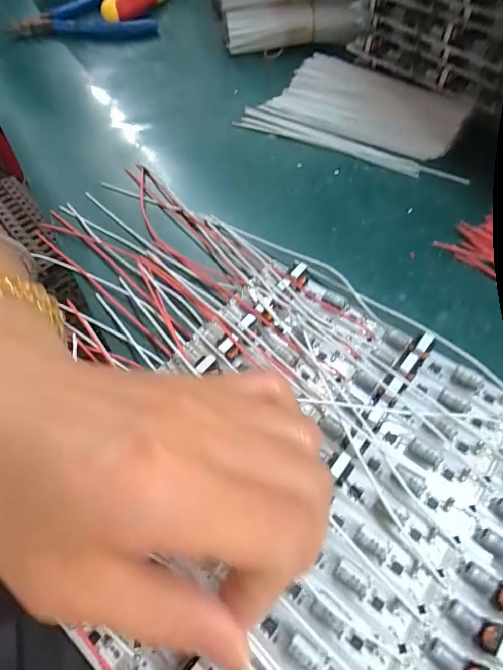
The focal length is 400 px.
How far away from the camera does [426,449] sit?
0.171m

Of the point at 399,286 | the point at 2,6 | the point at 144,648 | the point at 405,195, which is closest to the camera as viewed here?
the point at 144,648

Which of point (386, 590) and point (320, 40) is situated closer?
point (386, 590)

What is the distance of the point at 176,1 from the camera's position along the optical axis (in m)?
0.386

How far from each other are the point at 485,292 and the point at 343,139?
0.152 metres

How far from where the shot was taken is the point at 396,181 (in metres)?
0.271

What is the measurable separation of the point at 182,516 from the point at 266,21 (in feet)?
1.290

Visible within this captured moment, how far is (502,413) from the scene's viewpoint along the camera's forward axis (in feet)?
0.612

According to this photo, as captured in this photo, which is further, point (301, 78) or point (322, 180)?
point (301, 78)

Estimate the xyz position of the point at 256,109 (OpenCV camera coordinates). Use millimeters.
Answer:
(4, -177, 311)

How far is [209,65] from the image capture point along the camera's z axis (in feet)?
1.136

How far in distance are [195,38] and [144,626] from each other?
1.377ft

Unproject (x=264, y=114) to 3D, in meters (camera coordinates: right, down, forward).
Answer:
(0.011, -0.174, 0.312)

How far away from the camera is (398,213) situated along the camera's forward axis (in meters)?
0.256

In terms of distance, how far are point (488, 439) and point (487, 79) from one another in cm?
25.3

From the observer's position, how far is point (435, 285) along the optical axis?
22.6 cm

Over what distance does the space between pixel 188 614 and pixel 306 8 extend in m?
0.423

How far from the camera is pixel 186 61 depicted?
0.354 m

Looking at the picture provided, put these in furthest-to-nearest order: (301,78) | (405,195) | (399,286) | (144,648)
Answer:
(301,78) → (405,195) → (399,286) → (144,648)

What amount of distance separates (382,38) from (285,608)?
1.256 feet

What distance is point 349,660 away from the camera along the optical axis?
0.469ft

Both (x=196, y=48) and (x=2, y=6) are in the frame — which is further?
(x=2, y=6)

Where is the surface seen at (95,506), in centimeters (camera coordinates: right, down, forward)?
(-3.6, 4.0, 9.2)
